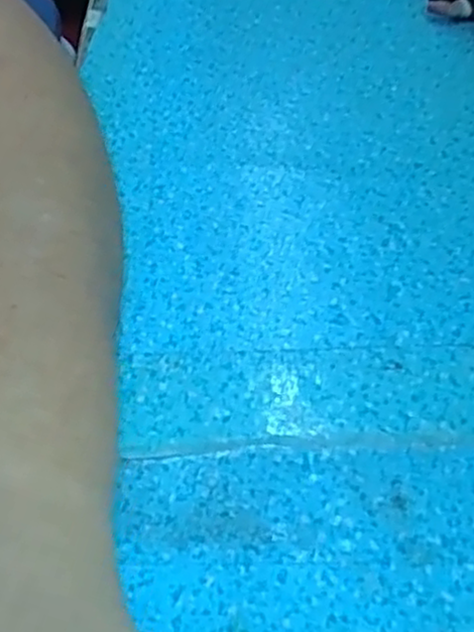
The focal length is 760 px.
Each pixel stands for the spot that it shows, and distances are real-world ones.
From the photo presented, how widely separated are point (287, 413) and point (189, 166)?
11.3cm

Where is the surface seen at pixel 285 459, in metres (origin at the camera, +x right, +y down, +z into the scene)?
(0.014, 0.040, 0.223)

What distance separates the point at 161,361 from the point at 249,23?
8.06 inches

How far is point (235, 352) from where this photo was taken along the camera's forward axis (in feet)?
0.803

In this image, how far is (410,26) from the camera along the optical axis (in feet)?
1.215

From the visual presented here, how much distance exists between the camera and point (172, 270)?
263mm

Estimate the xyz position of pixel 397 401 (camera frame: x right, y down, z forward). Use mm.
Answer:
(48, 25, 239)

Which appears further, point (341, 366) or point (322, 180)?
point (322, 180)

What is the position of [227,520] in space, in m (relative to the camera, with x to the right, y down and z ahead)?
(-0.003, 0.054, 0.212)

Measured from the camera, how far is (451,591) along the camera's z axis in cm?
20.6

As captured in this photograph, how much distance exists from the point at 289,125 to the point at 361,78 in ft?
0.160

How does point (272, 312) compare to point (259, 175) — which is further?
point (259, 175)

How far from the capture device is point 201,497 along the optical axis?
8.44 inches

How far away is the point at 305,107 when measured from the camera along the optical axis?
321mm

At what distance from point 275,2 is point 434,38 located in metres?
0.081

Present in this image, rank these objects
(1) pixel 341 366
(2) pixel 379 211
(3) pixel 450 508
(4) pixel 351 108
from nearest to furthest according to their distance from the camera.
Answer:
1. (3) pixel 450 508
2. (1) pixel 341 366
3. (2) pixel 379 211
4. (4) pixel 351 108

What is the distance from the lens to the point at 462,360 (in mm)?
250

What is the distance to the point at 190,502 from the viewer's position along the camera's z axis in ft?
0.700

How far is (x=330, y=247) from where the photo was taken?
275mm

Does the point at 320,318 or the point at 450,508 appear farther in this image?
the point at 320,318

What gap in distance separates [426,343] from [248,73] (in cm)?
15.8

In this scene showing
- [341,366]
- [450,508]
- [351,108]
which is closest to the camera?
[450,508]

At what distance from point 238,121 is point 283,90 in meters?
0.031
